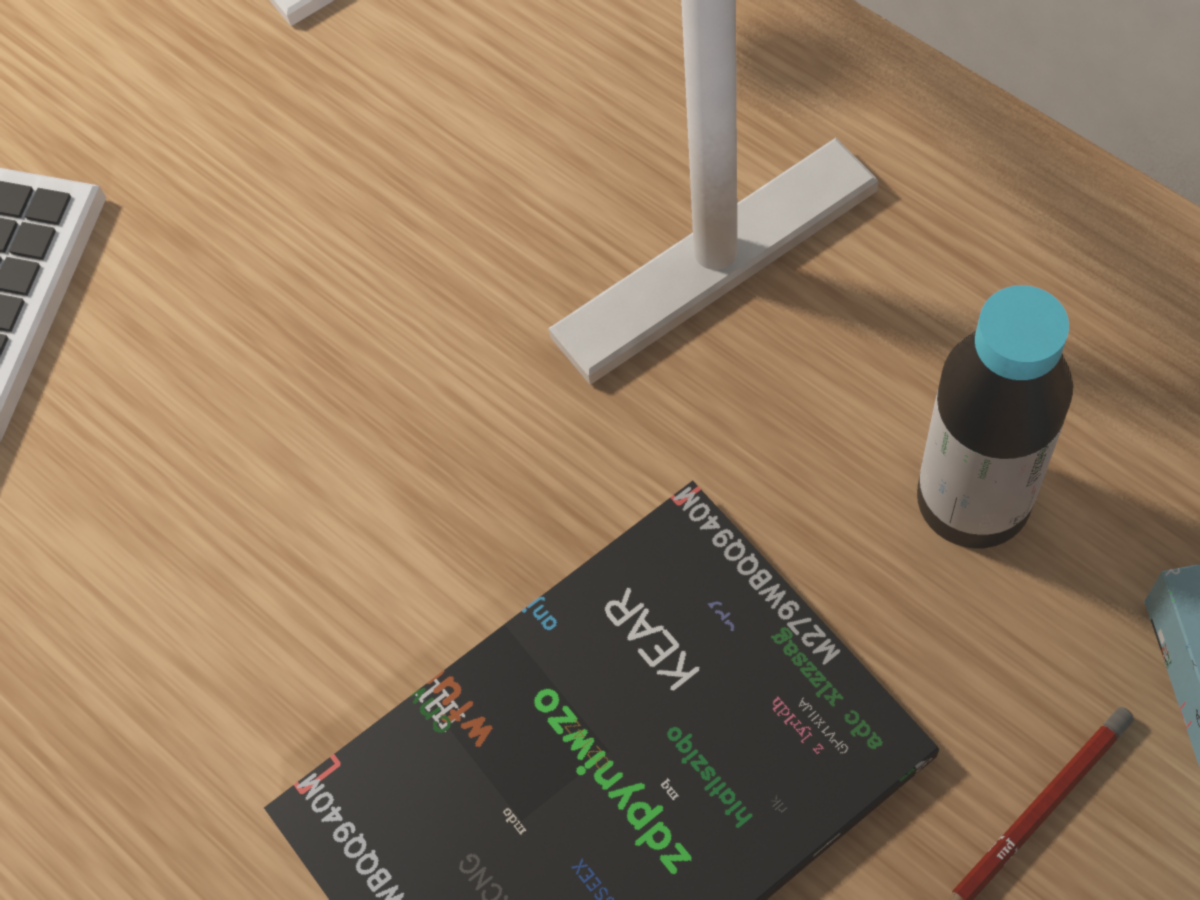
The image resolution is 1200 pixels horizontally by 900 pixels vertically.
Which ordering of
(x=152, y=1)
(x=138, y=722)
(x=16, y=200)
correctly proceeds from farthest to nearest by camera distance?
(x=152, y=1), (x=16, y=200), (x=138, y=722)

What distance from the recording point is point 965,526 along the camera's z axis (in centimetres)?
70.0

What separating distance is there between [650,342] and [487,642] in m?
0.154

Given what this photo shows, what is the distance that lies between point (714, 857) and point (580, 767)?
62 mm

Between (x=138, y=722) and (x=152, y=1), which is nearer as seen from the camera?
(x=138, y=722)

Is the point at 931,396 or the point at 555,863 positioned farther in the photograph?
the point at 931,396

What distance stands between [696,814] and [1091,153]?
0.354 metres

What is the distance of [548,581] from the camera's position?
725mm

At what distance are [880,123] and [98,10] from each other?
39.0cm

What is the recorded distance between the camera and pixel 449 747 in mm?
685

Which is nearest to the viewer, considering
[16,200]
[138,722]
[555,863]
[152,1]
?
[555,863]

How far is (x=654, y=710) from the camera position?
0.685 metres

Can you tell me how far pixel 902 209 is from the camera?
789 mm

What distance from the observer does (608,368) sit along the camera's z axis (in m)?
0.759

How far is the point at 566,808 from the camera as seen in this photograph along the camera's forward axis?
26.42 inches

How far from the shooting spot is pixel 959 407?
0.629 metres

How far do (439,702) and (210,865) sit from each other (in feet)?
0.355

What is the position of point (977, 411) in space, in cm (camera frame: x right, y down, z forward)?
(13.4, -1.4, 62.3)

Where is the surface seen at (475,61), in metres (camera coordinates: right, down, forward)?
(-0.060, -0.186, 0.843)

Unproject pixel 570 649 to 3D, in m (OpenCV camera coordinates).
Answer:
(-0.012, 0.079, 0.699)

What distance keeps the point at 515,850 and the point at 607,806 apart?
3.9 cm

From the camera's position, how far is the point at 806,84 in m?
0.823
